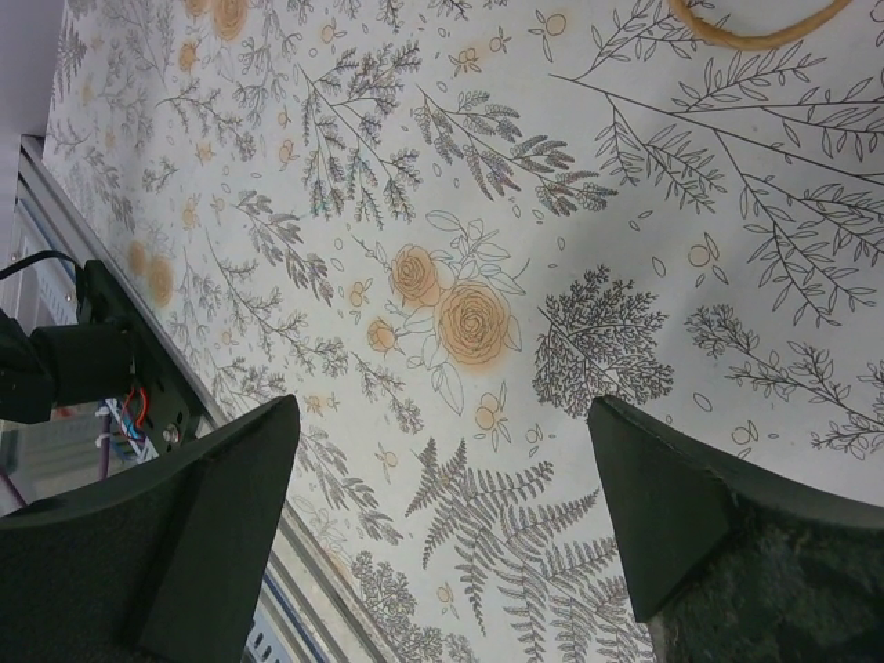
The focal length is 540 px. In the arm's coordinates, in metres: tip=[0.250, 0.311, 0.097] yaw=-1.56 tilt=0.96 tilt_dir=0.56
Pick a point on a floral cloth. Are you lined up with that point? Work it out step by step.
Floral cloth: at (456, 318)
Where the gripper would land if lowered vertically: (579, 366)
Gap right in the picture: about -0.061 m
Gap up in the picture: about 0.018 m
Picture right, in the arm's axes = (cos(yaw), sin(yaw)) = (cos(-1.56), sin(-1.56)) = (0.011, -1.000)
Picture up, in the arm's axes = (-sin(yaw), cos(yaw)) = (1.000, 0.011)
Move = gap right * picture right + gap up * picture up = -0.061 * (0.011, -1.000) + 0.018 * (1.000, 0.011) = (0.017, 0.061) m
Target = tip + move = (0.250, 0.311) + (0.017, 0.061) = (0.267, 0.372) m
Distance to move = sqrt(0.017^2 + 0.061^2) = 0.063 m
Lined up (within 0.02 m)? 0.063 >= 0.02, so no
